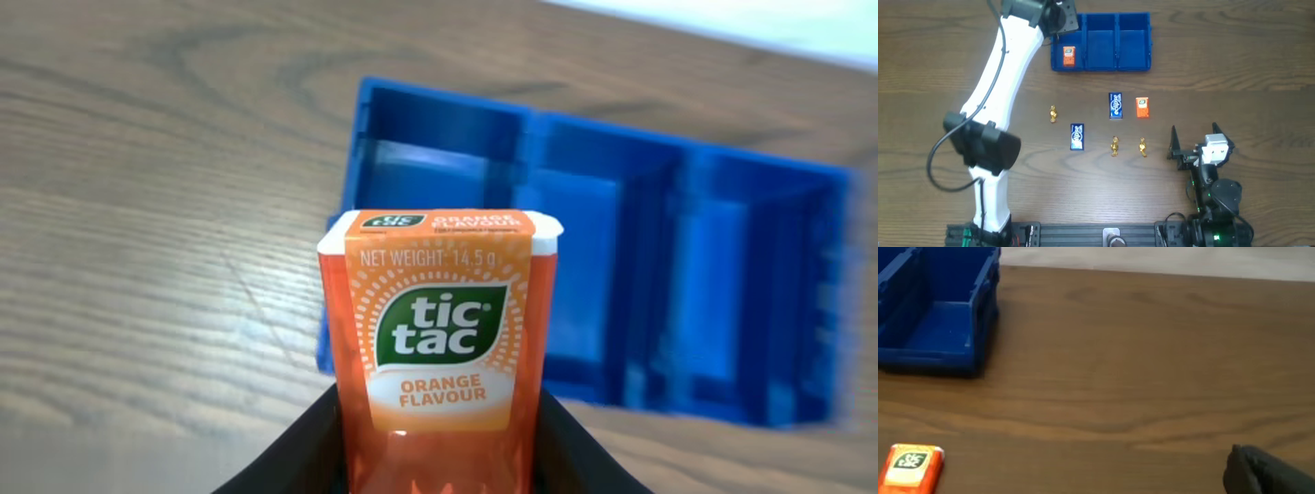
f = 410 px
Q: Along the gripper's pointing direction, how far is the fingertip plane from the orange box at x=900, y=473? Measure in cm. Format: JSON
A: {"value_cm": 11.9}
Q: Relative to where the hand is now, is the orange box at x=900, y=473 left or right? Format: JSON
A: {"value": "left"}
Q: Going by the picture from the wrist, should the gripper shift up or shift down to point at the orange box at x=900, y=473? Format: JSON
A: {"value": "down"}
